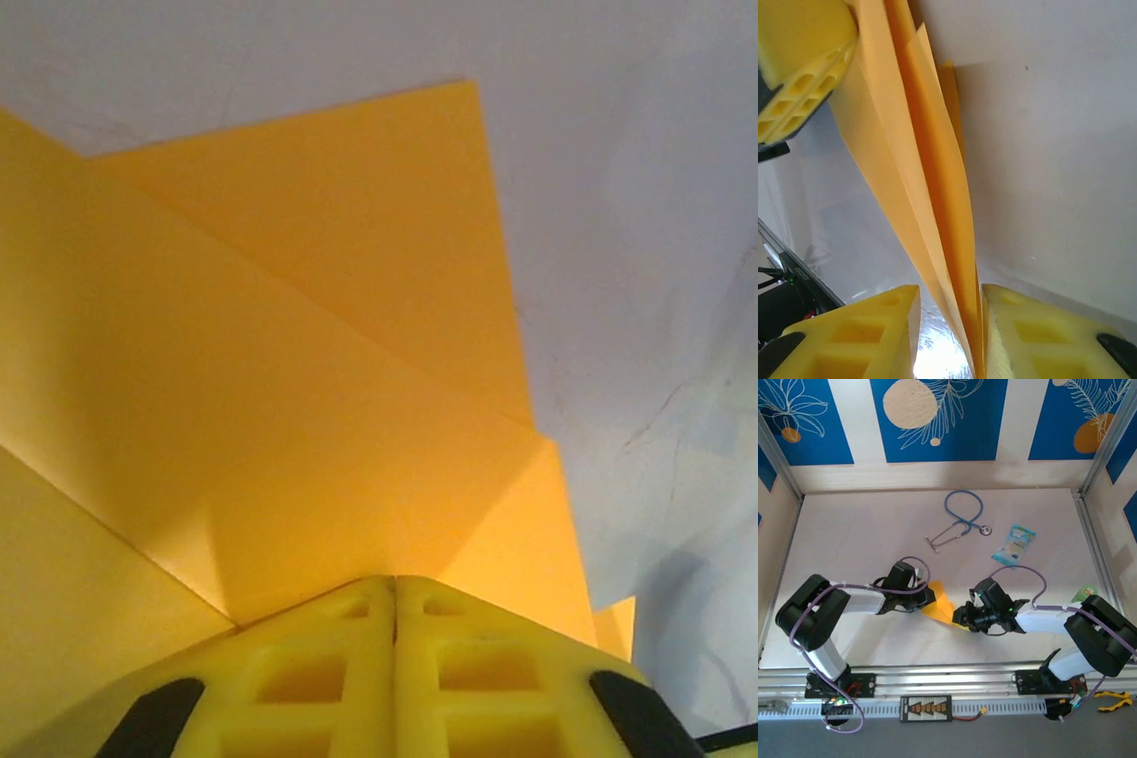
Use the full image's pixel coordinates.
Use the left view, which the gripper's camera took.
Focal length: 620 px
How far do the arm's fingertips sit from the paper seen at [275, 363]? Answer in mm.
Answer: 44 mm
